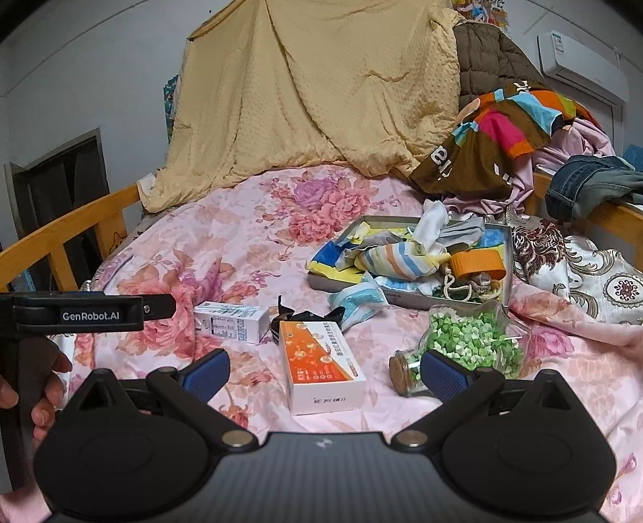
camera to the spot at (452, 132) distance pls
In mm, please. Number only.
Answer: 739
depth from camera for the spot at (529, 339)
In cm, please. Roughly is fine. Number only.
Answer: 27
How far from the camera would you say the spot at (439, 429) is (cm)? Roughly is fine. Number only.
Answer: 6
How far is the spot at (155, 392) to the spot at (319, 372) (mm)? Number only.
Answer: 230
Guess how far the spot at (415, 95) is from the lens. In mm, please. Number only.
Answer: 858
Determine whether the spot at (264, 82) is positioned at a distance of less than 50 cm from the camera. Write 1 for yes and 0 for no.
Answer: 0
